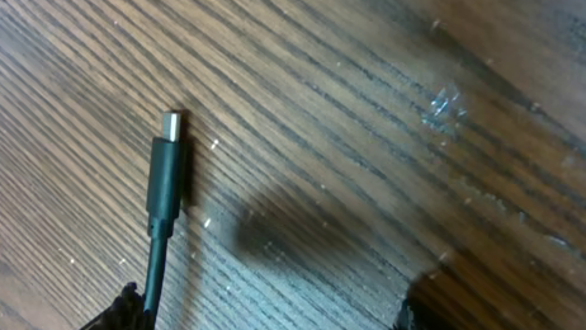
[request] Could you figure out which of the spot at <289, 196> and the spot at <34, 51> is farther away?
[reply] The spot at <34, 51>
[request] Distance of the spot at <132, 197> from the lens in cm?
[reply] Approx. 12 centimeters
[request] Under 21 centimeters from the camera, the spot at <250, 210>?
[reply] Yes
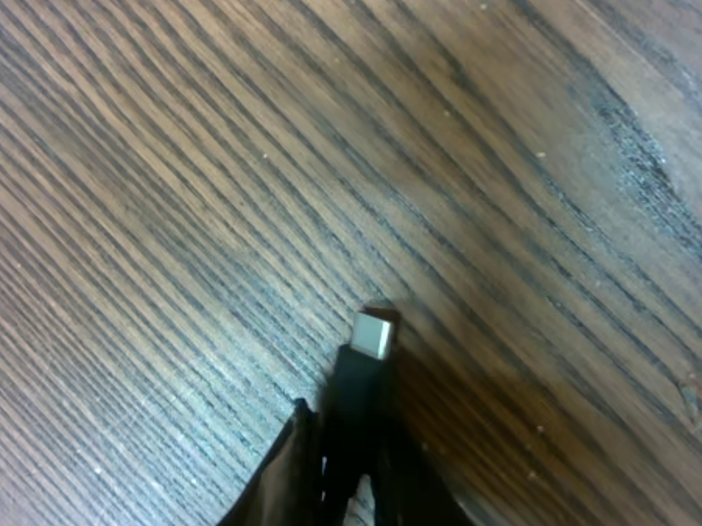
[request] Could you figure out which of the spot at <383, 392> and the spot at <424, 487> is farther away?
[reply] The spot at <383, 392>
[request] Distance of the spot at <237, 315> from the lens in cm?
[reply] Approx. 10 centimeters
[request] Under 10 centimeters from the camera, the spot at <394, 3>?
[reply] Yes
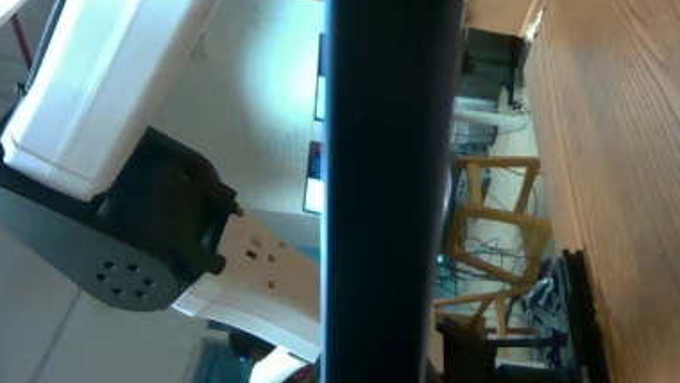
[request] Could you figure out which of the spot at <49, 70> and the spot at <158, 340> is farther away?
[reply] The spot at <158, 340>
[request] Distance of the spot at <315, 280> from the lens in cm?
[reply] Approx. 40 centimeters
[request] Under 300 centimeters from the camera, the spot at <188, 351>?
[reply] No
